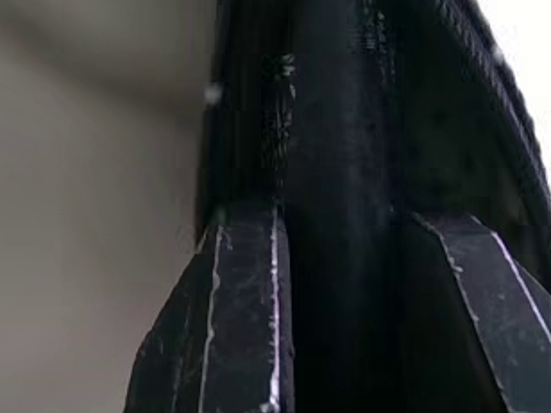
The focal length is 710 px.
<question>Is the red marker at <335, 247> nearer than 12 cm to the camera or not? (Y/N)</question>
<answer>Y</answer>
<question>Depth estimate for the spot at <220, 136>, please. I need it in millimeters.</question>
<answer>The depth is 107 mm.</answer>
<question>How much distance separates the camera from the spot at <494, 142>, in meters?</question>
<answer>0.104 m or so.</answer>
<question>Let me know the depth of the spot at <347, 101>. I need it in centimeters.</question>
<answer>Looks like 9.6 cm.</answer>
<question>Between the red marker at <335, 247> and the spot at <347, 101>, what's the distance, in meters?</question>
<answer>Best guess: 0.021 m.</answer>
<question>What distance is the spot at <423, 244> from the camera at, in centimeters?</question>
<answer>Somewhere near 8.5 cm.</answer>
